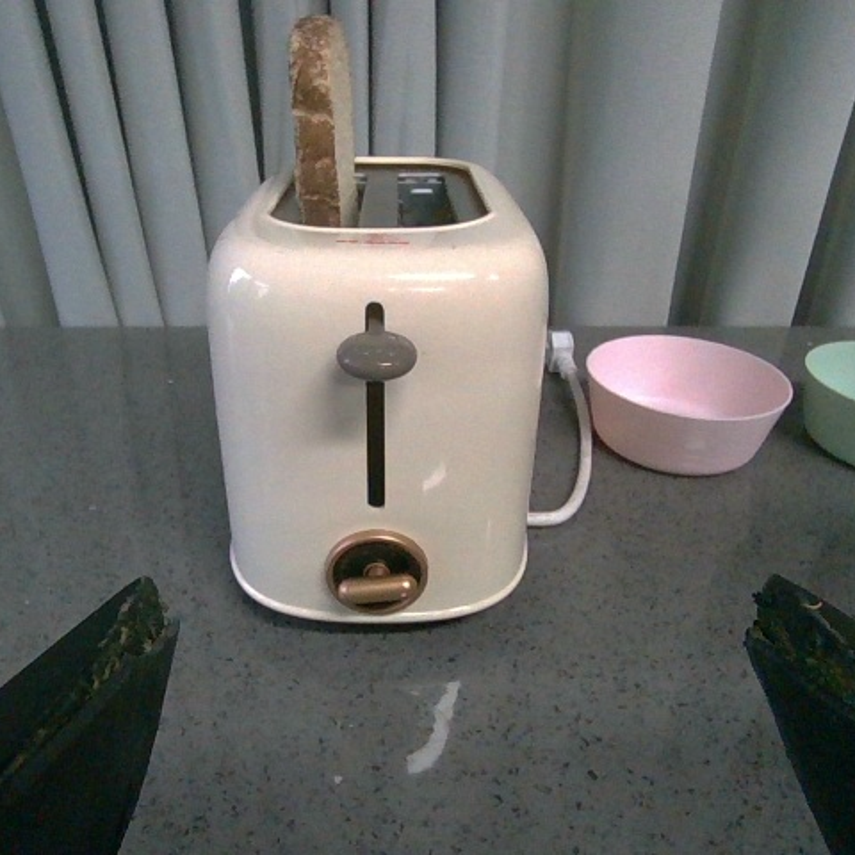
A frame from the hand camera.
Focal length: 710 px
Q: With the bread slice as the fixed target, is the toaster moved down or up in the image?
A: Up.
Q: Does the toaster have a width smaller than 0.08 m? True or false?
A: False.
